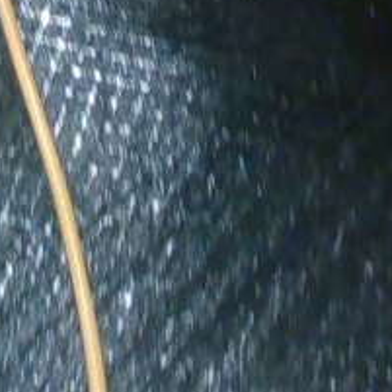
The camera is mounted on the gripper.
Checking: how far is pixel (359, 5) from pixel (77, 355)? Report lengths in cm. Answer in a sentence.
Pixel (359, 5) and pixel (77, 355) sit about 17 cm from each other.
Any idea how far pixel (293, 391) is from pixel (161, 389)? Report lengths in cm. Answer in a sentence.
The real-world distance between pixel (293, 391) and pixel (161, 389) is approximately 5 cm.
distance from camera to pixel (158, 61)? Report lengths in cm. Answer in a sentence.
The distance from the camera to pixel (158, 61) is 45 cm.
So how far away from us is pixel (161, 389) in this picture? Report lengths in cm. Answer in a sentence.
Pixel (161, 389) sits 42 cm from the camera.
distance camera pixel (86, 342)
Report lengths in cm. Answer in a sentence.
From the viewpoint of this photo, pixel (86, 342) is 42 cm away.
